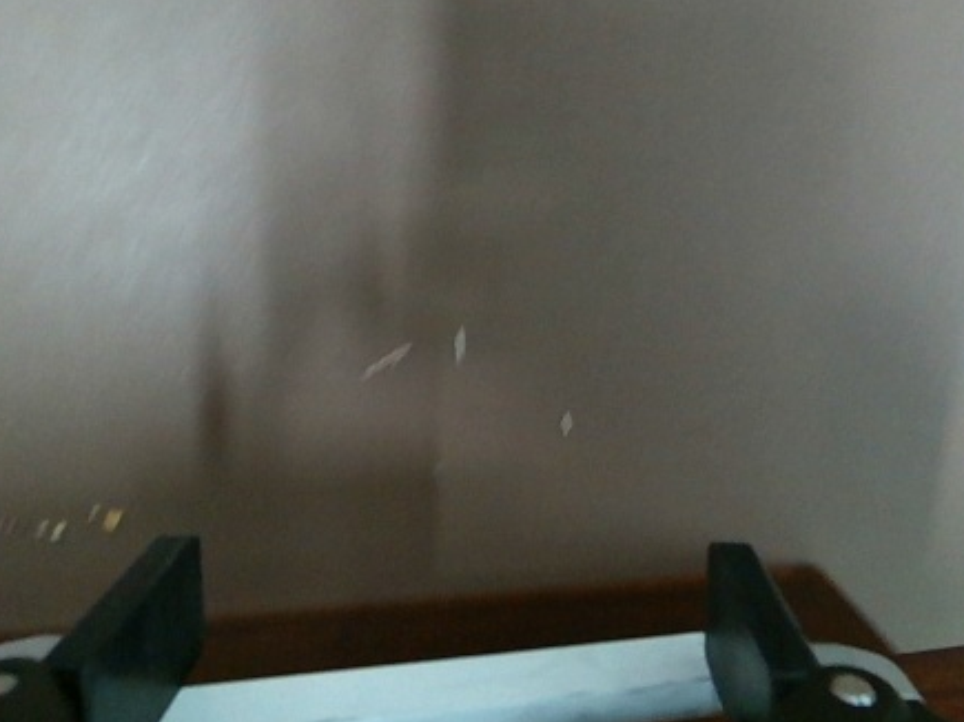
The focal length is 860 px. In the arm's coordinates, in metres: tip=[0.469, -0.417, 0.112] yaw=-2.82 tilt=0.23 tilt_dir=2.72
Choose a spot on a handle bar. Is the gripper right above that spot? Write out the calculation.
Handle bar: pixel (455, 700)
Where the gripper would land: (413, 346)
Offset right in the picture: about -0.001 m
Offset up in the picture: about -0.037 m
Picture right, in the arm's axes = (cos(yaw), sin(yaw)) = (cos(-2.82), sin(-2.82)) = (-0.949, -0.316)
Picture up, in the arm's axes = (-sin(yaw), cos(yaw)) = (0.316, -0.949)
Move = offset right * picture right + offset up * picture up = -0.001 * (-0.949, -0.316) + (-0.037) * (0.316, -0.949) = (-0.011, 0.035) m
Target = tip + move = (0.469, -0.417) + (-0.011, 0.035) = (0.458, -0.382) m
Distance to move = sqrt((-0.011)^2 + 0.035^2) = 0.037 m
Lined up (within 0.02 m)? 0.037 >= 0.02, so no
